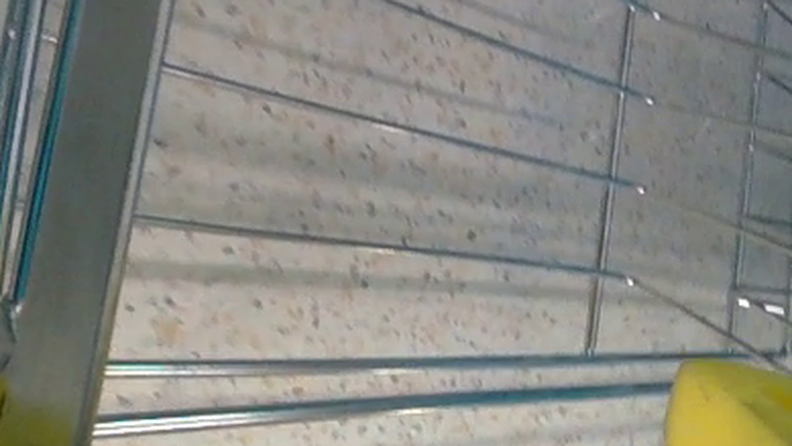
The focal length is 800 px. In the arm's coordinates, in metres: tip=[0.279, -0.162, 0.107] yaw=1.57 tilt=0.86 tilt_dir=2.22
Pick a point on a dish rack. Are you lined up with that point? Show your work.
Dish rack: at (412, 161)
Where the gripper would land, going straight down: (28, 273)
Gap right in the picture: about 0.114 m
Gap up in the picture: about 0.019 m
Picture right, in the arm's axes = (cos(yaw), sin(yaw)) = (cos(1.57), sin(1.57)) = (0.001, 1.000)
Picture up, in the arm's axes = (-sin(yaw), cos(yaw)) = (-1.000, 0.001)
Move = gap right * picture right + gap up * picture up = 0.114 * (0.001, 1.000) + 0.019 * (-1.000, 0.001) = (-0.019, 0.114) m
Goal = tip + move = (0.279, -0.162) + (-0.019, 0.114) = (0.260, -0.048) m
Distance to move = sqrt((-0.019)^2 + 0.114^2) = 0.116 m
Lined up (within 0.02 m)? 0.116 >= 0.02, so no
